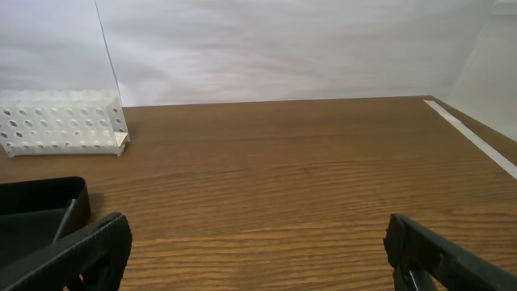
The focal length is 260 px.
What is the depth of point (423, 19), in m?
0.586
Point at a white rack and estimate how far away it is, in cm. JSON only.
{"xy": [56, 121], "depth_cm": 40.5}
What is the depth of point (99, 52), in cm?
53.2
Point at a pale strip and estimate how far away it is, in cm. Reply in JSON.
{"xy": [502, 161], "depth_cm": 44.8}
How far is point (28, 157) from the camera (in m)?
0.428
